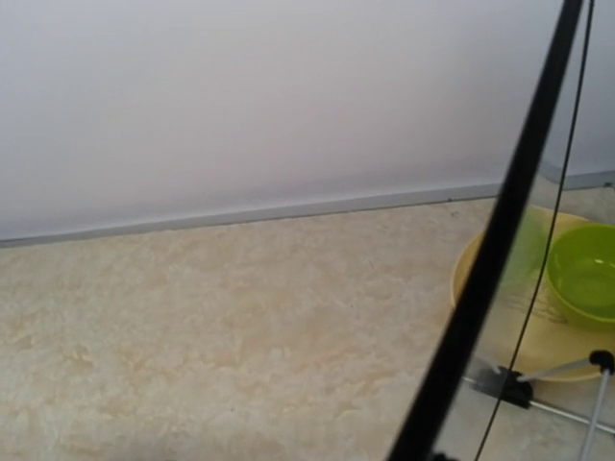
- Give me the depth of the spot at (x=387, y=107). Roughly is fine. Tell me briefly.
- I'd say 55 cm.
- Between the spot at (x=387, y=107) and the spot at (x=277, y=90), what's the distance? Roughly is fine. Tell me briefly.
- I'd say 13 cm.
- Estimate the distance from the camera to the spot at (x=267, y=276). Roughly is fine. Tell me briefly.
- The spot at (x=267, y=276) sits about 59 cm away.
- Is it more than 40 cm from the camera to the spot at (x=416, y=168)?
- Yes
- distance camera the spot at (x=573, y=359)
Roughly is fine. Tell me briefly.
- Close to 41 cm.
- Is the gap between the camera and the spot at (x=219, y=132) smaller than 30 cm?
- No
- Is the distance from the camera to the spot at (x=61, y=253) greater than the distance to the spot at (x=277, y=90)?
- Yes
